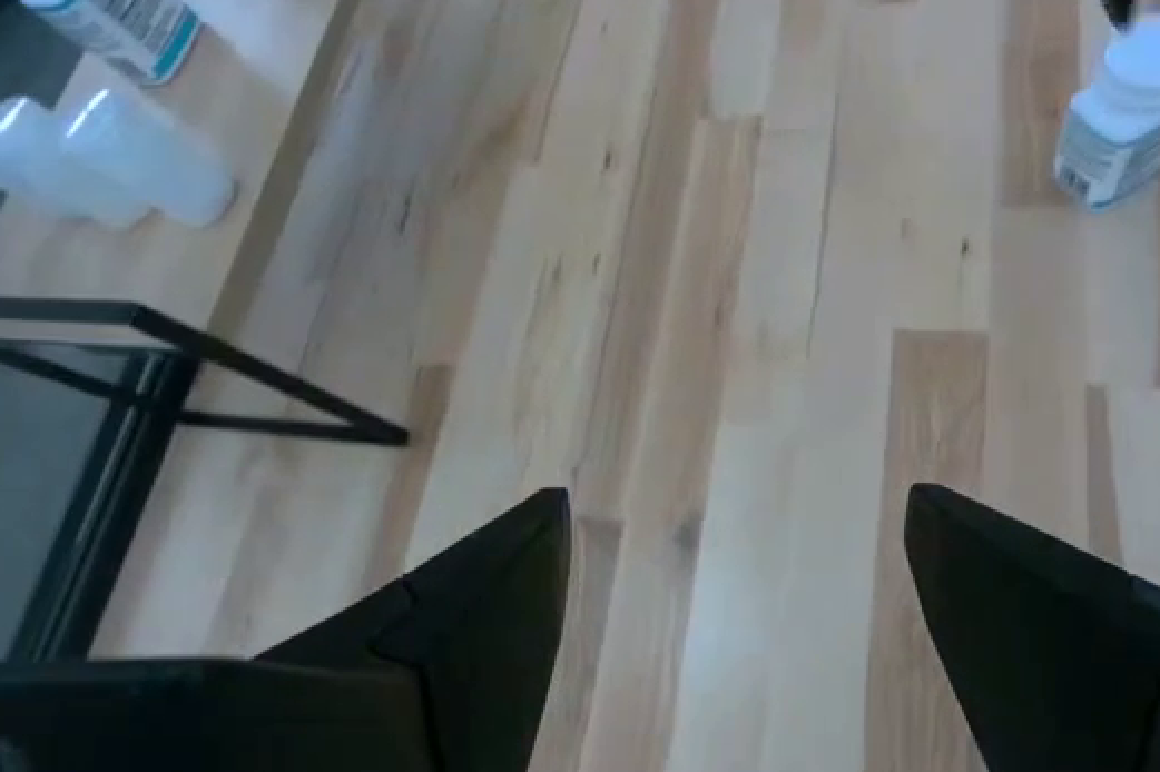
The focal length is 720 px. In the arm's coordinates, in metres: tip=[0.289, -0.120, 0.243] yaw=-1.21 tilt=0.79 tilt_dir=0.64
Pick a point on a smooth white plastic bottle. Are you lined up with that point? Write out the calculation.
Smooth white plastic bottle: at (125, 139)
Where the gripper would land if it went straight down: (840, 640)
Error right in the image ≈ -0.267 m
Error up in the image ≈ 0.191 m
Image right, in the arm's axes = (cos(yaw), sin(yaw)) = (cos(-1.21), sin(-1.21)) = (0.353, -0.936)
Image up, in the arm's axes = (-sin(yaw), cos(yaw)) = (0.936, 0.353)
Move = error right × image right + error up × image up = -0.267 × (0.353, -0.936) + 0.191 × (0.936, 0.353) = (0.085, 0.317) m
Goal = tip + move = (0.289, -0.120) + (0.085, 0.317) = (0.374, 0.197) m
Length of the move = √(0.085² + 0.317²) = 0.328 m
Lined up (within 0.02 m)? 0.328 ≥ 0.02, so no
